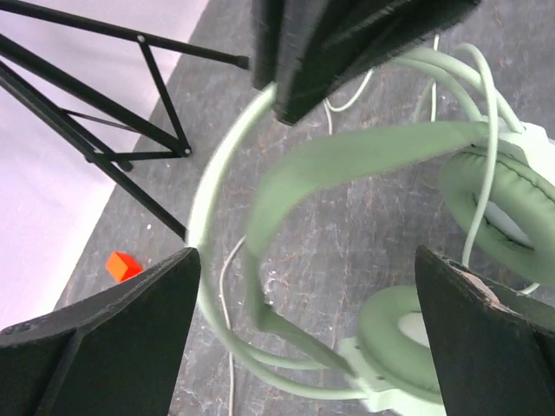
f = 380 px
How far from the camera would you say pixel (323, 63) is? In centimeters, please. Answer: 12.5 cm
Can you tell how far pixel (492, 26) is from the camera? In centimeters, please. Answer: 34.0 cm
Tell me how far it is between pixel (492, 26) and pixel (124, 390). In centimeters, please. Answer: 41.0 cm
